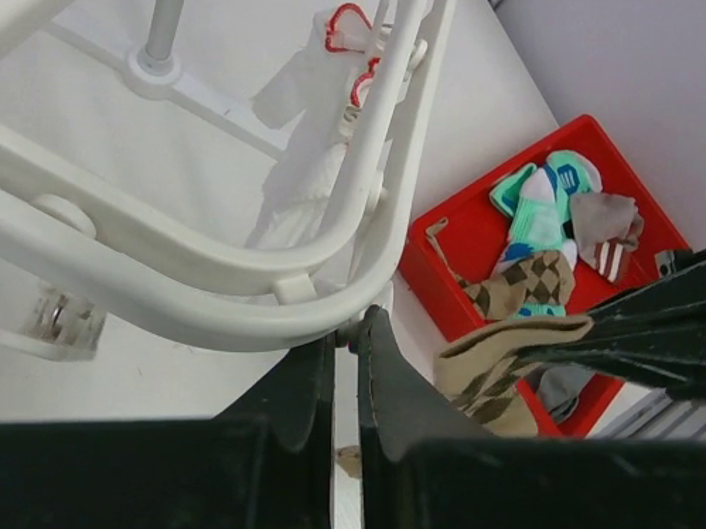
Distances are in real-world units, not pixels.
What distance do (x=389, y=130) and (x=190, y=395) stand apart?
0.398m

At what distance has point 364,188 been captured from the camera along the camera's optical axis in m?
0.136

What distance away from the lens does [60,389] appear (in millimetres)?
448

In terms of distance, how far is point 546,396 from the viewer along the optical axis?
61.0 centimetres

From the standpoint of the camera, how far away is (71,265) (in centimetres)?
9.3

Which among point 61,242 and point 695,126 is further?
point 695,126

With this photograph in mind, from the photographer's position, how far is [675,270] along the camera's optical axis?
0.266 metres

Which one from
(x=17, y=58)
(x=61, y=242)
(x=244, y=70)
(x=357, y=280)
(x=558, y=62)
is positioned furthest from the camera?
(x=558, y=62)

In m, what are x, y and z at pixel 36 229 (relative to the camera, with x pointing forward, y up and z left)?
(0.091, 0.006, 0.053)

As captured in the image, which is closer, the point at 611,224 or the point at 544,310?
the point at 544,310

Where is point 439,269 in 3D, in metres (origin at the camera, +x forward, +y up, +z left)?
(0.581, -0.005, -0.090)

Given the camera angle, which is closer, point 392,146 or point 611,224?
point 392,146

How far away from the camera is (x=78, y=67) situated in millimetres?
558

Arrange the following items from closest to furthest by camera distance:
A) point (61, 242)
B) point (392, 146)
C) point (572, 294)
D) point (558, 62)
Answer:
1. point (61, 242)
2. point (392, 146)
3. point (572, 294)
4. point (558, 62)

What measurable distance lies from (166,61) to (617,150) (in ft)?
2.132

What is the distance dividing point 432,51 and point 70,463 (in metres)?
0.178

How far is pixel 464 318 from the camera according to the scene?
0.590 meters

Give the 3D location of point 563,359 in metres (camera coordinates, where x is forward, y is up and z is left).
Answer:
(0.256, -0.044, -0.097)

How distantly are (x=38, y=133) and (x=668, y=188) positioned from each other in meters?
0.841

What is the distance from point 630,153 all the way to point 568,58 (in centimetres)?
18.9

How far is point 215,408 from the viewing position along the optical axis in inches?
19.66

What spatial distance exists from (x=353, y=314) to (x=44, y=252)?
60mm

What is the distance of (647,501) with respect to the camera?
0.031m
